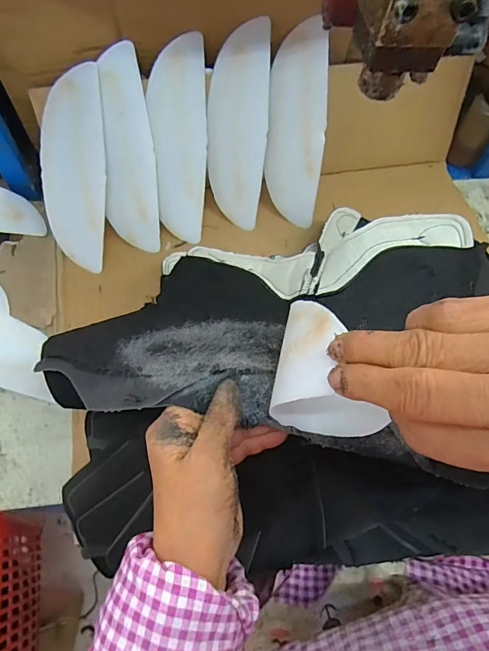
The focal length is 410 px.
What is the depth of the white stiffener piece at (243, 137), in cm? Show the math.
Opposite edges: (254, 18), (244, 230)
Actual size ≈ 24.8 cm
Size in pixels = √((254 - 244)² + (230 - 18)²) = 212 px
Depth = focal length · actual size / size in pixels = 410 · 24.8 / 212 = 48.0 cm
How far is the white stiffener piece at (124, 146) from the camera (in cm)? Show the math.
Opposite edges: (120, 41), (135, 247)
Actual size ≈ 23.6 cm
Size in pixels = √((135 - 120)² + (247 - 41)²) = 207 px
Depth = focal length · actual size / size in pixels = 410 · 23.6 / 207 = 46.7 cm
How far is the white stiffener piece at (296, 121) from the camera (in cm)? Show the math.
Opposite edges: (310, 17), (296, 226)
Actual size ≈ 24.8 cm
Size in pixels = √((310 - 296)² + (226 - 17)²) = 209 px
Depth = focal length · actual size / size in pixels = 410 · 24.8 / 209 = 48.7 cm
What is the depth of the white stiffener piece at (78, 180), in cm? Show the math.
Opposite edges: (86, 62), (84, 269)
Actual size ≈ 23.2 cm
Size in pixels = √((86 - 84)² + (269 - 62)²) = 207 px
Depth = focal length · actual size / size in pixels = 410 · 23.2 / 207 = 46.0 cm
